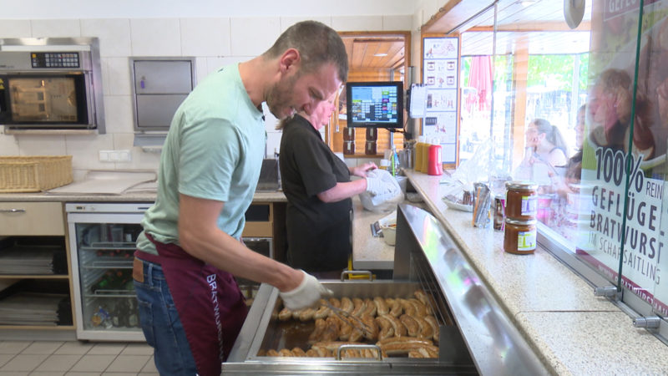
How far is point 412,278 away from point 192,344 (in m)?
0.81

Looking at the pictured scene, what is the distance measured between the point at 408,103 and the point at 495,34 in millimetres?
1229

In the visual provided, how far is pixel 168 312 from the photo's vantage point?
4.95 ft

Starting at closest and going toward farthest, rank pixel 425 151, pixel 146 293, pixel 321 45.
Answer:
pixel 321 45
pixel 146 293
pixel 425 151

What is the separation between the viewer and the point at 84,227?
342 centimetres

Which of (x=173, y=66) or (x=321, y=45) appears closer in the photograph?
(x=321, y=45)

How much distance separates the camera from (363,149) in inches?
162

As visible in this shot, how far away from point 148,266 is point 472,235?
3.38ft

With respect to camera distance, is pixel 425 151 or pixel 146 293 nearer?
pixel 146 293

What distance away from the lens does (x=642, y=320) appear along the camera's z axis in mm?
792

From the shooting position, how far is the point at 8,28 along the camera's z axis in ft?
12.3

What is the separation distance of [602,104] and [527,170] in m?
0.68

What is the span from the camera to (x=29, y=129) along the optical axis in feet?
12.2

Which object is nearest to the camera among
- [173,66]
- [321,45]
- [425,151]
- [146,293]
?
[321,45]

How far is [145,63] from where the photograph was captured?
12.2 ft

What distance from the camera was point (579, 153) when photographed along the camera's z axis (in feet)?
3.90

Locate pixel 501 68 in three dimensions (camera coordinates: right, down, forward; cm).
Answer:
(75, -53, 209)

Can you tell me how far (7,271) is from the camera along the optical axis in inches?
134

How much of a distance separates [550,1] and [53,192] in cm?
337

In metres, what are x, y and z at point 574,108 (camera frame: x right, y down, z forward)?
(0.66, -0.22, 1.29)

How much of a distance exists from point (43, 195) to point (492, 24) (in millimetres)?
3355

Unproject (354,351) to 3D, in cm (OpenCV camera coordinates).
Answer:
(6, 48, 139)

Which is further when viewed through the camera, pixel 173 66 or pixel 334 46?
pixel 173 66
